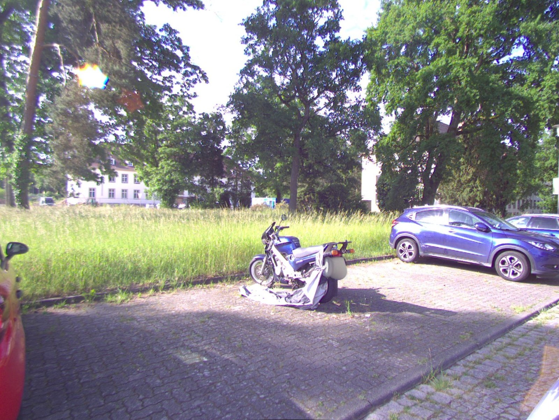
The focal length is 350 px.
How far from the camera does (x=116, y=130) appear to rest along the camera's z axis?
25908 millimetres

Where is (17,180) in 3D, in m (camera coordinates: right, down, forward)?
(-14.81, -1.61, 20.23)

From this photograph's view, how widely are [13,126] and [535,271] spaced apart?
2647cm

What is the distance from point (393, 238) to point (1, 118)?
2611 centimetres

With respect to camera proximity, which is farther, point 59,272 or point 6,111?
point 6,111

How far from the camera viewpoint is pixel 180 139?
47.8 meters

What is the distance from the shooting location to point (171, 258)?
6799 mm

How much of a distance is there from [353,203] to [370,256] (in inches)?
1017

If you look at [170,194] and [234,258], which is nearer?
[234,258]

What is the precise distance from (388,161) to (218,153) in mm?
28093

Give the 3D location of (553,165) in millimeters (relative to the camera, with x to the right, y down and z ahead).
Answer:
(40447, -6325, 49585)

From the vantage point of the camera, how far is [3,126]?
68.6ft

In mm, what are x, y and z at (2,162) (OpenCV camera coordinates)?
(-16591, -2723, 21411)

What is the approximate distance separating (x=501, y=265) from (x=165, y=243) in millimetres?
7466

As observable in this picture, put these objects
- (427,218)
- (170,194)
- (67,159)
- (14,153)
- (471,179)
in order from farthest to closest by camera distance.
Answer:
(170,194) → (471,179) → (14,153) → (67,159) → (427,218)

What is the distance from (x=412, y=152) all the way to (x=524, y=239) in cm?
2309

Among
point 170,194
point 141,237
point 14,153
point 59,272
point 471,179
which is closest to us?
point 59,272

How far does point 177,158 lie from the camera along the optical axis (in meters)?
51.0

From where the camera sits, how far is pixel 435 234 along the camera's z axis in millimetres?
8940

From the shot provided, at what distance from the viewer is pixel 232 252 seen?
302 inches

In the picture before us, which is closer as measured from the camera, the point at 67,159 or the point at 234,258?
the point at 234,258

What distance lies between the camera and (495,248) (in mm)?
7885

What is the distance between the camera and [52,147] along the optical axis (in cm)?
1754
